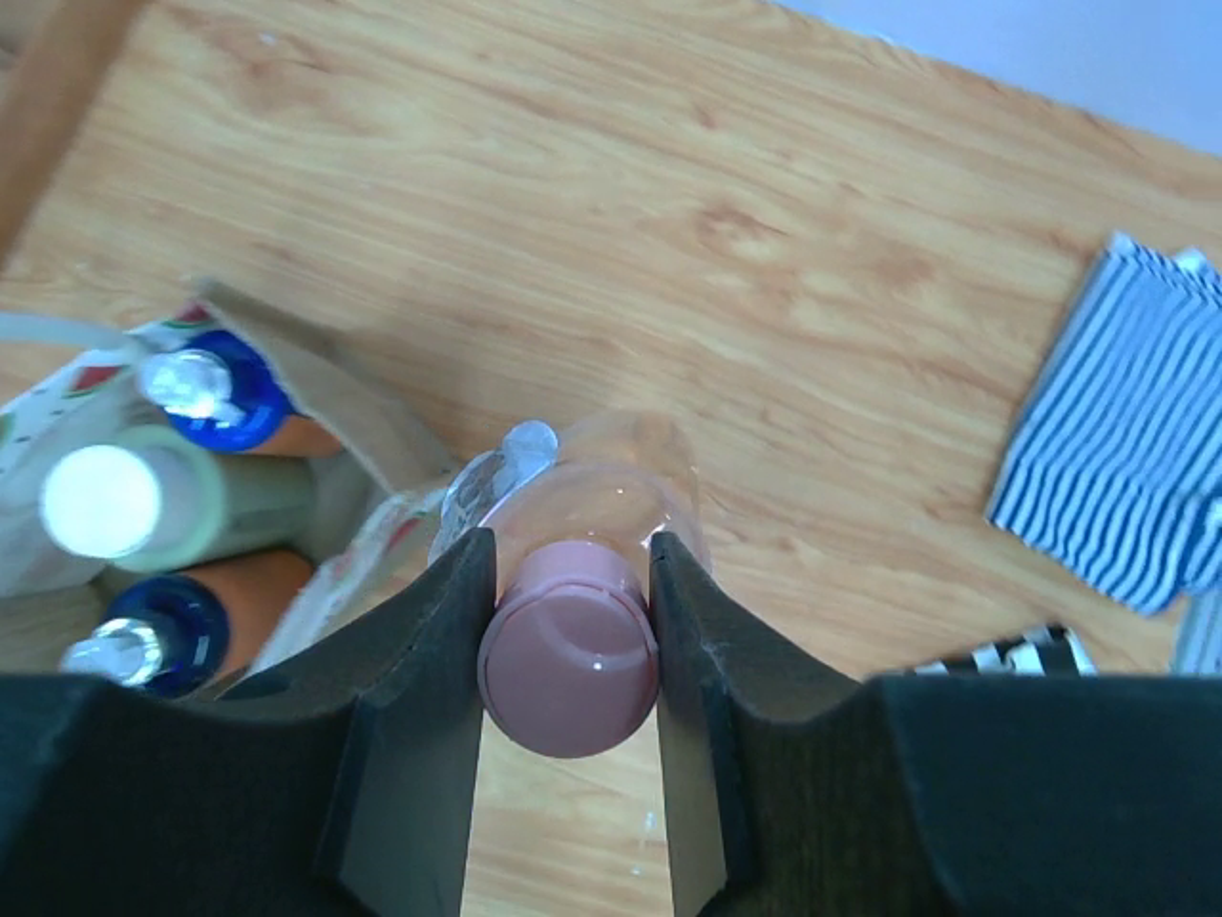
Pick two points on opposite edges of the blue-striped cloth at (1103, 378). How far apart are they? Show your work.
Actual span ≈ 21.9 cm
Edges: (1103, 249), (1103, 595)
Span in pixels = 595 - 249 = 346 px
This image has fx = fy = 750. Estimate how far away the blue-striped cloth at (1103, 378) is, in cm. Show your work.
Distance from the camera = focal length · actual span / span in pixels = 750 · 21.9 / 346 = 47.5 cm
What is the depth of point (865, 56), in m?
0.483
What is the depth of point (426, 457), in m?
0.414
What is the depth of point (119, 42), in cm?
46.7
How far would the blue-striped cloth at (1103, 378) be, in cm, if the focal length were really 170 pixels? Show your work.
Distance from the camera = focal length · actual span / span in pixels = 170 · 21.9 / 346 = 10.8 cm
